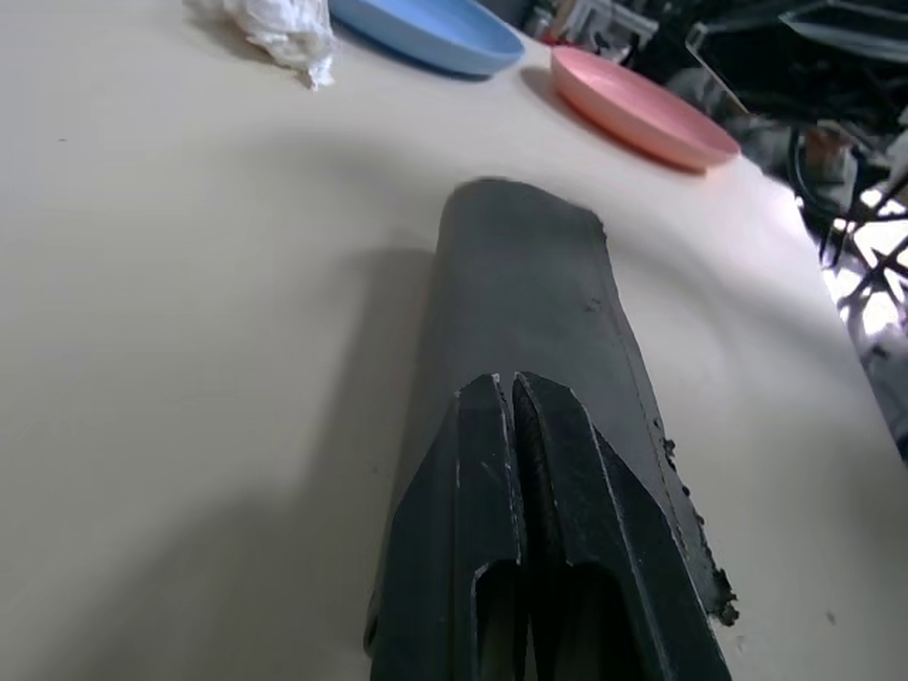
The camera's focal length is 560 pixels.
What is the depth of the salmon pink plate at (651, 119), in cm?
46.7
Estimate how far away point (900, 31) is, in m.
0.13
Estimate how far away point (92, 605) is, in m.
0.09
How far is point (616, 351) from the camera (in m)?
0.14
